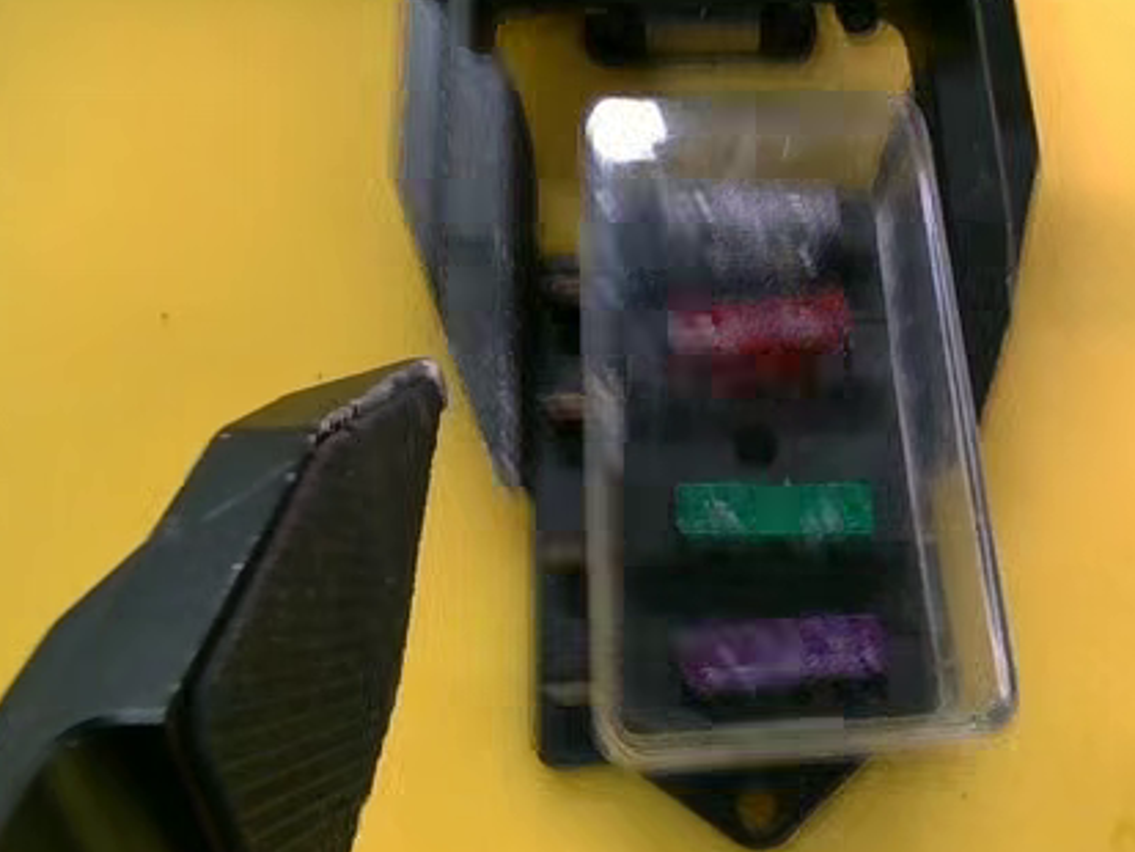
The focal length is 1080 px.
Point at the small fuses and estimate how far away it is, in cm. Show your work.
Position in the image: (765, 504)
Opposite edges: (674, 513), (872, 513)
Size in pixels = 872 − 674 = 198 px
Actual size ≈ 2.2 cm
Distance = focal length × actual size / size in pixels = 1080 × 2.2 / 198 = 12.0 cm
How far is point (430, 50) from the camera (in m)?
0.14
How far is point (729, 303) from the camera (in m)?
0.13
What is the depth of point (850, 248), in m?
0.14
